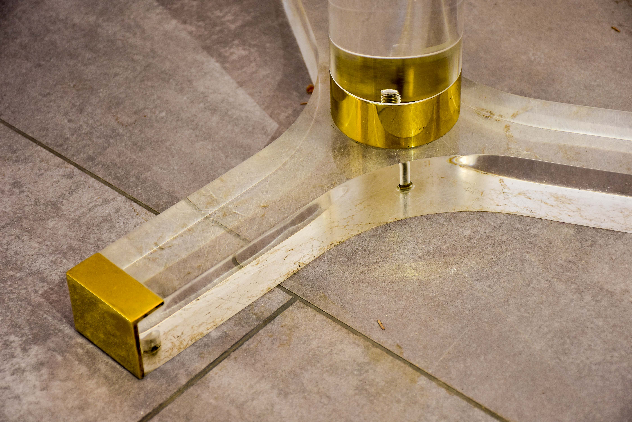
distance from camera to the metal screw at x=402, y=166?
Answer:
477 millimetres.
Give an estimate of the distance between the spot at x=38, y=324 and the metal screw at x=402, y=166.
Answer:
190 millimetres.
At what distance from the camera does the spot at x=88, y=58 appear?
Answer:
622 millimetres.
Say how far the spot at x=441, y=70 is from the spot at x=88, y=58.
Answer:
262 millimetres.
Give me the depth of the spot at x=38, y=324.
Answer:
456 millimetres.
Can you tell how far the spot at x=441, y=43 is from the camera?
Answer:
457 millimetres.
What's the depth to the spot at x=441, y=70?
Answer:
464 millimetres.
